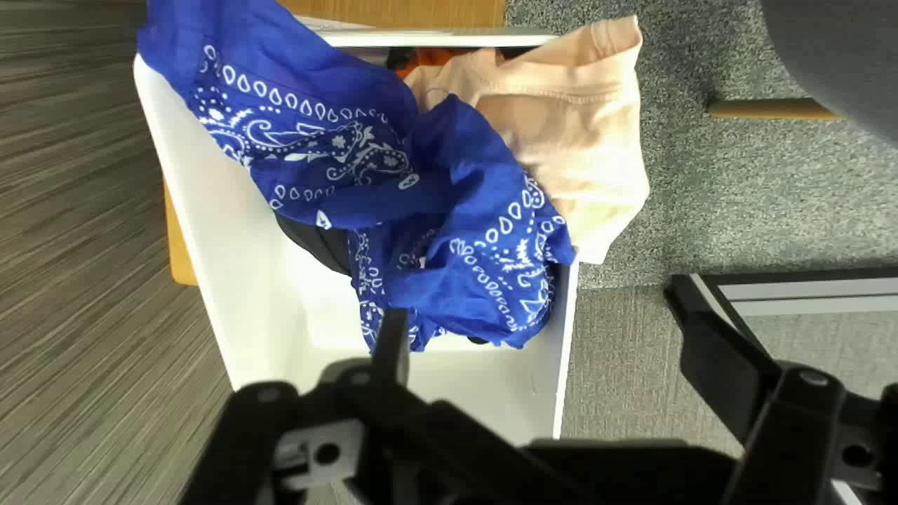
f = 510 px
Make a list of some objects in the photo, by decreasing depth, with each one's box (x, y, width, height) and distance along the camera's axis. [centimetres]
- white plastic bin: [134, 30, 443, 414], 53.9 cm
- black cloth: [274, 213, 76, 63], 48.4 cm
- orange cloth: [396, 48, 77, 31], 37.5 cm
- blue paisley bandana: [138, 0, 437, 351], 30.2 cm
- peach cloth: [405, 15, 244, 248], 29.9 cm

